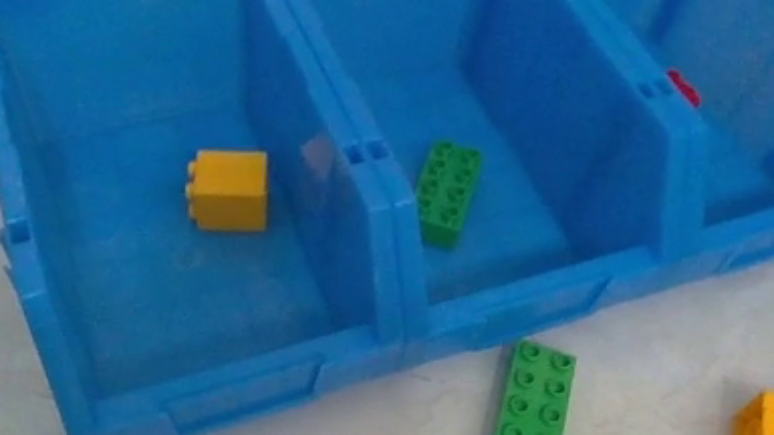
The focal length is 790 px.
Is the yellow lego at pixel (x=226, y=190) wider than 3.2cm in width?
yep

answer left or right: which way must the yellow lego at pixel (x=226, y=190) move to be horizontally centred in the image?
right

